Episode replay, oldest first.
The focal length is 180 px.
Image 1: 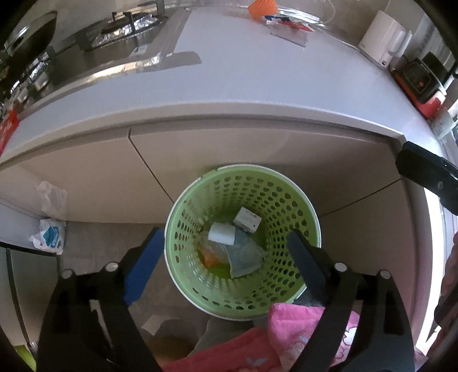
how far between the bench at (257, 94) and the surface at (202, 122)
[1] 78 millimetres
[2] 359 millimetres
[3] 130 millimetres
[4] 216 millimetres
1
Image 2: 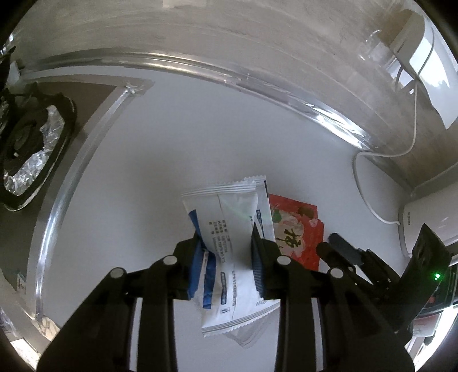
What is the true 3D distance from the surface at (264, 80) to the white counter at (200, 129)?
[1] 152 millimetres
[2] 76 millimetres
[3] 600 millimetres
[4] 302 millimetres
1
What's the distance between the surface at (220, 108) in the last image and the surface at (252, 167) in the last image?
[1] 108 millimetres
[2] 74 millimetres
1
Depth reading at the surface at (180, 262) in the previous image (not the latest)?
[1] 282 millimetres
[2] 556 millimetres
1
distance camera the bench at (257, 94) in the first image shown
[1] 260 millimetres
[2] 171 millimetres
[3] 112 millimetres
2
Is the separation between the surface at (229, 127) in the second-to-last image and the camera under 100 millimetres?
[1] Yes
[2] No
2
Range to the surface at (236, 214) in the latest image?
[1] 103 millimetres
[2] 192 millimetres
1
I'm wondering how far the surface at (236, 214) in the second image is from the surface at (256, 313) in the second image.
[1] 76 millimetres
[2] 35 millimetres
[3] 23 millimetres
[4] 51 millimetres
1
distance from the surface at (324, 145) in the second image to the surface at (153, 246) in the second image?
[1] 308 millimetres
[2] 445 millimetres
1
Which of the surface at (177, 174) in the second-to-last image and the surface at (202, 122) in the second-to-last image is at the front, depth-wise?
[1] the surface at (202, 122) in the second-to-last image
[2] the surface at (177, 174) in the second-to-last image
1
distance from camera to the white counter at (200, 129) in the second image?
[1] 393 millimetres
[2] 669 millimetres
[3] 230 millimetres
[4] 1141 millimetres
3
